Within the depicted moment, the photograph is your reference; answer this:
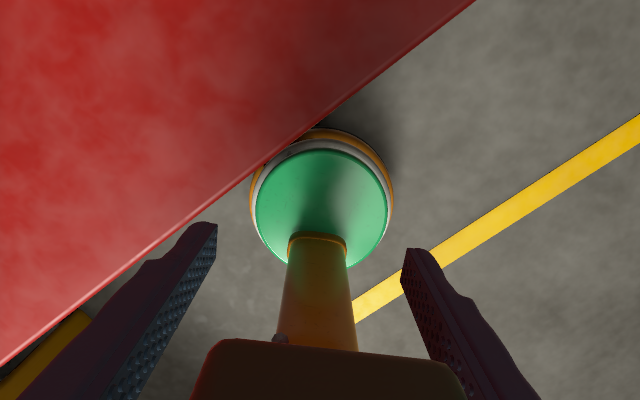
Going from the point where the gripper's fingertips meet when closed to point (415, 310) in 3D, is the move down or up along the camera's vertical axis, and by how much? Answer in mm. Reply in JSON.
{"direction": "down", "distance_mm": 19}

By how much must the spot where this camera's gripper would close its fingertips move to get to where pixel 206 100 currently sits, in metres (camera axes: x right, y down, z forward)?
(-0.107, -0.120, 0.208)

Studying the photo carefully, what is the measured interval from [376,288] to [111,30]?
1117 millimetres

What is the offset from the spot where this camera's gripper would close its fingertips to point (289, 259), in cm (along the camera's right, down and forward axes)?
(-6.8, 11.7, 73.5)

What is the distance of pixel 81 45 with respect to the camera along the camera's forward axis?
14.12 inches

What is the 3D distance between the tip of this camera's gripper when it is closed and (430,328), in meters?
0.06

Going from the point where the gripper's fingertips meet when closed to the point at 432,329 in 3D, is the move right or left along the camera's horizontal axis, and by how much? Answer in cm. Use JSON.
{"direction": "right", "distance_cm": 4.1}

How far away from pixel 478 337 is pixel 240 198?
3.721 ft

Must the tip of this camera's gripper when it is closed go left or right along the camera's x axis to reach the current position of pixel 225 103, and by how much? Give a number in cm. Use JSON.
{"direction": "left", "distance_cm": 8.9}

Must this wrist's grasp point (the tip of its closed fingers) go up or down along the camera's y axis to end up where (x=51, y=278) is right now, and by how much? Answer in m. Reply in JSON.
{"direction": "down", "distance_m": 0.066}

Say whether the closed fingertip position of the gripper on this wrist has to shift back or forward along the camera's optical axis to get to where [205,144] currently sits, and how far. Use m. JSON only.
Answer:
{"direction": "forward", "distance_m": 0.221}

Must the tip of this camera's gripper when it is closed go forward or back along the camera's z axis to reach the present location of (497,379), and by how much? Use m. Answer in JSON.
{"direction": "back", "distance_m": 0.074}

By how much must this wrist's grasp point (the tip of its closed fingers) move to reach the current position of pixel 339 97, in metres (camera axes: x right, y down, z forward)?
(0.023, -0.123, 0.208)

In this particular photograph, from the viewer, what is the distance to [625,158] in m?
1.17

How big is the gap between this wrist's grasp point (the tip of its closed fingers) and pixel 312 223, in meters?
0.85

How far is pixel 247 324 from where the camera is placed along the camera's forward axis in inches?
53.01

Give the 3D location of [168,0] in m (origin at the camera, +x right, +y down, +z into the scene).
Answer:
(-0.137, -0.181, 0.347)

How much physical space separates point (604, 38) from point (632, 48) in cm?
8.8

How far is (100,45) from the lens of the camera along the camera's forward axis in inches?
14.12

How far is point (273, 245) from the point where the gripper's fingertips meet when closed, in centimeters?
88.2
